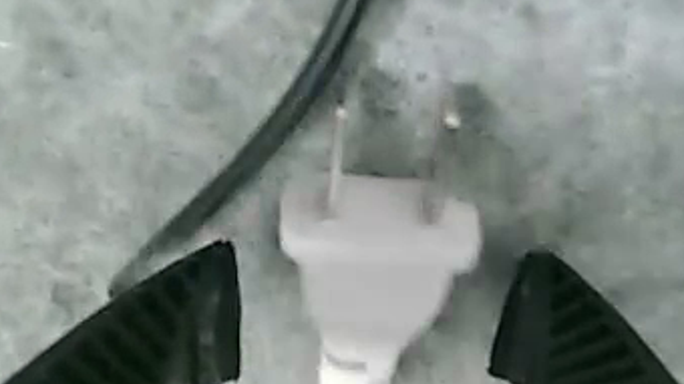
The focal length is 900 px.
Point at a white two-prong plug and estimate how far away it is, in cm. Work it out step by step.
Location: (379, 248)
Edge pixels: (303, 279), (480, 241)
Size in the image = √((480 − 303)² + (279 − 241)²) = 181 px
True size ≈ 2.2 cm
Distance = focal length × true size / size in the image = 900 × 2.2 / 181 = 10.9 cm
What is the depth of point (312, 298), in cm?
11.5
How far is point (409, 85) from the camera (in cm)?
11.1
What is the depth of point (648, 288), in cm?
12.2
